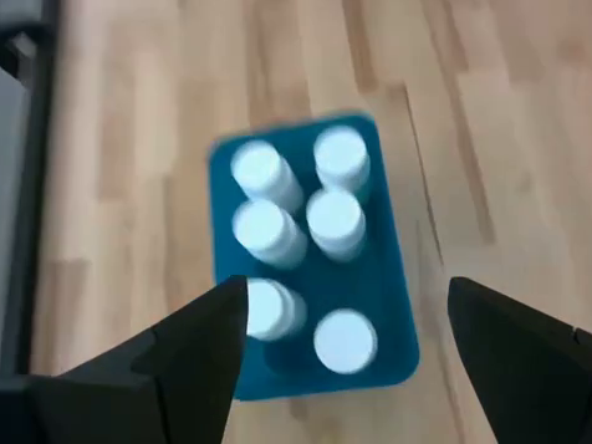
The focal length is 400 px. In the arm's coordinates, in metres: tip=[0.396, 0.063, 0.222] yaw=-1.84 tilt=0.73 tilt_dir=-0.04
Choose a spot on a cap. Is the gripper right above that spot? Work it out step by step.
Cap: pixel (343, 338)
Going straight down, the gripper lands at: (378, 338)
Error right in the image ~ -0.021 m
Error up in the image ~ 0.000 m
Image right, in the arm's axes = (cos(yaw), sin(yaw)) = (cos(-1.84), sin(-1.84)) = (-0.266, -0.964)
Image up, in the arm's axes = (-sin(yaw), cos(yaw)) = (0.964, -0.266)
Move = error right * image right + error up * image up = -0.021 * (-0.266, -0.964) + 0.000 * (0.964, -0.266) = (0.006, 0.020) m
Goal = tip + move = (0.396, 0.063) + (0.006, 0.020) = (0.402, 0.083) m
Distance to move = sqrt(0.006**2 + 0.020**2) = 0.021 m
Lined up (within 0.02 m)? 0.021 >= 0.02, so no
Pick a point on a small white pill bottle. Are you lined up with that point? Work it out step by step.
Small white pill bottle: pixel (336, 215)
Going straight down, the gripper lands at: (378, 338)
Error right in the image ~ -0.022 m
Error up in the image ~ 0.077 m
Image right, in the arm's axes = (cos(yaw), sin(yaw)) = (cos(-1.84), sin(-1.84)) = (-0.266, -0.964)
Image up, in the arm's axes = (-sin(yaw), cos(yaw)) = (0.964, -0.266)
Move = error right * image right + error up * image up = -0.022 * (-0.266, -0.964) + 0.077 * (0.964, -0.266) = (0.080, 0.001) m
Goal = tip + move = (0.396, 0.063) + (0.080, 0.001) = (0.476, 0.064) m
Distance to move = sqrt(0.080**2 + 0.001**2) = 0.080 m
Lined up (within 0.02 m)? 0.080 >= 0.02, so no
